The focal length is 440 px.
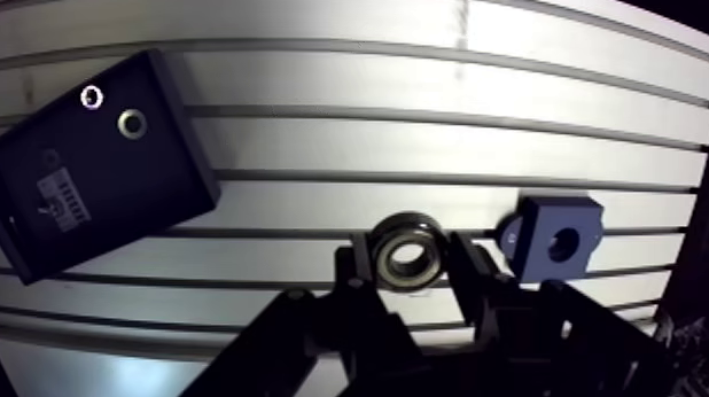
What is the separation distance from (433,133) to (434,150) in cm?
1.4

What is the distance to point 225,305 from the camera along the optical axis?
0.371 meters

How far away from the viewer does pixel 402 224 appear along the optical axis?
0.570ft

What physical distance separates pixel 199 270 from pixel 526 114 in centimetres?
30.3

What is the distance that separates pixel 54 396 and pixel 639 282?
69.2cm

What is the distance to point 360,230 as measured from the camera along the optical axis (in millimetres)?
359

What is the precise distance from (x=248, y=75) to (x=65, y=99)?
148mm

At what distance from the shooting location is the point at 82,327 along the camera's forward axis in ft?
1.199

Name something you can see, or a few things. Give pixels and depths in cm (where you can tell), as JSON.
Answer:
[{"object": "housing", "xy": [559, 241], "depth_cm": 38.2}, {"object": "bearing", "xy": [408, 250]}]

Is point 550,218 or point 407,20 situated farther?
point 550,218

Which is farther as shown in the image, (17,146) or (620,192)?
(620,192)

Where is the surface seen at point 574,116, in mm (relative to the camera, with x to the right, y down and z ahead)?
(191, -72, 345)

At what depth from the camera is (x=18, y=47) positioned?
263mm

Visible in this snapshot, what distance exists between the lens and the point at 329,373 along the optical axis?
1.306 feet

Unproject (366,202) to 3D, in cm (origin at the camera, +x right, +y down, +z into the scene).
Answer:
(1.0, 0.3, 35.0)

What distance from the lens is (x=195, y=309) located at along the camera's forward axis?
1.210ft

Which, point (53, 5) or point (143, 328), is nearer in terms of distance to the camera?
point (53, 5)

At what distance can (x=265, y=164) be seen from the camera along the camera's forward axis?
1.077 ft
